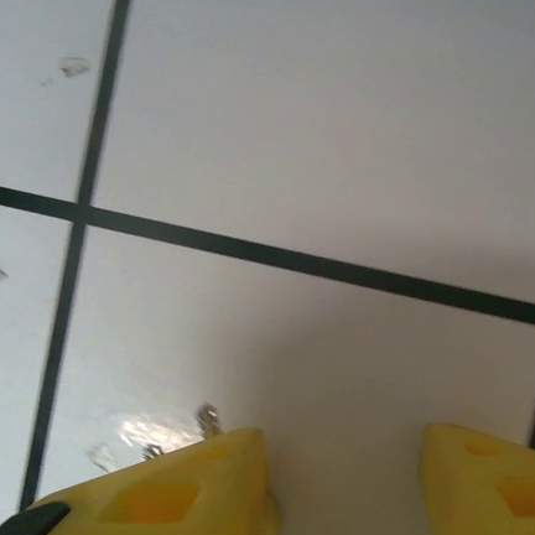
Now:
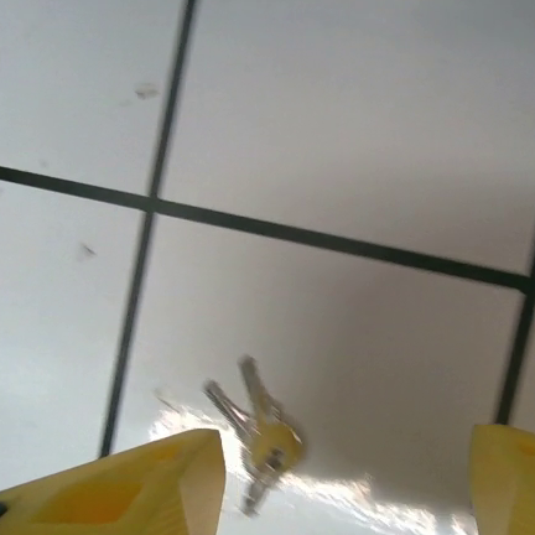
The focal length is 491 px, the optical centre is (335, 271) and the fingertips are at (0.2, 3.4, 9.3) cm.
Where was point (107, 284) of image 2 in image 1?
[24, 311]
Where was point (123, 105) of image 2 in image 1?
[44, 85]
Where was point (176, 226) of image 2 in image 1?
[112, 240]
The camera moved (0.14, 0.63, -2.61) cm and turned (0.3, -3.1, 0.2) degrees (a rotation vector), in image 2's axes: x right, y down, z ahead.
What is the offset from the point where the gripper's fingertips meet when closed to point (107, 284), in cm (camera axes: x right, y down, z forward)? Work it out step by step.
Same point in image 1: (24, 311)
Lens distortion: small
Corrected for the turn = (24, 311) rotated by (-0.3, 3.1, -0.2) degrees = (60, 313)
Parallax in x = 60 - 107 = -47 px
Pixels from centre = 60 - 335 = -275 px
Depth = (focal length × move right - pixels from centre × move ahead) / parallax = (491 × 0.14 - (-275) × (-2.61)) / (-47) = (68.74 - 717.75) / (-47) = -649.01 / (-47) = 13.8 cm
Right of the camera = (x - centre x) × depth / focal length = (107 - 335) × 13.8 / 491 = -6.4 cm
Down from the camera = (y - centre y) × depth / focal length = (284 - 271) × 13.8 / 491 = 0.4 cm
From the fingertips = (right, down, depth) - fingertips = (-6.4, 0.4, 13.8) - (0.2, 3.4, 9.3) = (-6.6, -3.0, 4.5) cm
Between the fingers? no
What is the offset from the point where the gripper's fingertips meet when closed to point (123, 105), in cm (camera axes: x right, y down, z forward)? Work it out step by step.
Same point in image 1: (44, 85)
Lens distortion: small
Corrected for the turn = (44, 85) rotated by (-0.3, 3.1, -0.2) degrees = (79, 94)
Parallax in x = 79 - 123 = -44 px
Pixels from centre = 79 - 335 = -256 px
Depth = (focal length × move right - pixels from centre × move ahead) / parallax = (491 × 0.14 - (-256) × (-2.61)) / (-44) = (68.74 - 668.16) / (-44) = -599.42 / (-44) = 13.6 cm
Right of the camera = (x - centre x) × depth / focal length = (123 - 335) × 13.6 / 491 = -5.9 cm
Down from the camera = (y - centre y) × depth / focal length = (105 - 271) × 13.6 / 491 = -4.6 cm
From the fingertips = (right, down, depth) - fingertips = (-5.9, -4.6, 13.6) - (0.2, 3.4, 9.3) = (-6.1, -8.0, 4.3) cm
Between the fingers? no
